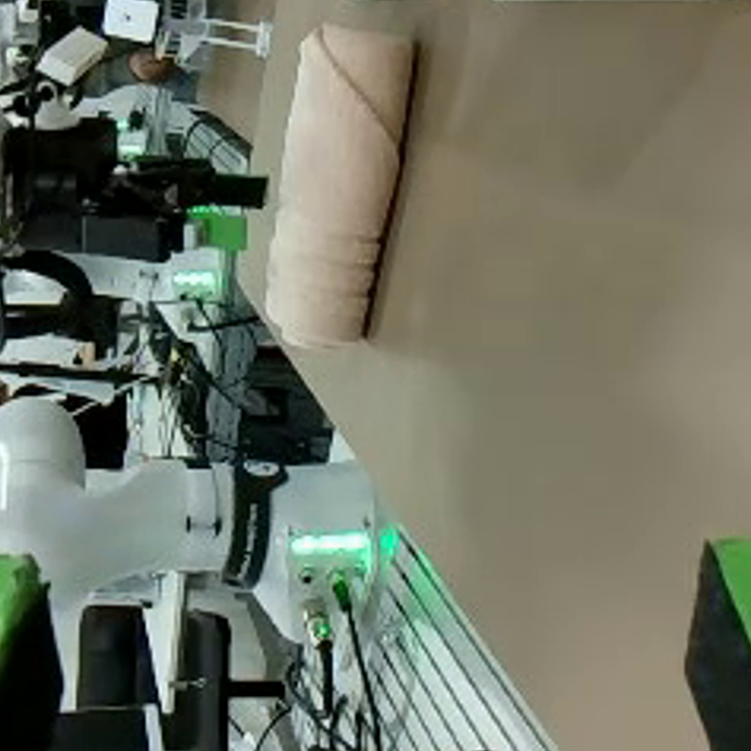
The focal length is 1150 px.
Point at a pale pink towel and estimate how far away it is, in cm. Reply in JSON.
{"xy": [340, 156], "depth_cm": 73.2}
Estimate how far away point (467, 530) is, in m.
0.587
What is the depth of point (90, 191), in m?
0.745
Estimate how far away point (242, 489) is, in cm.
112.5
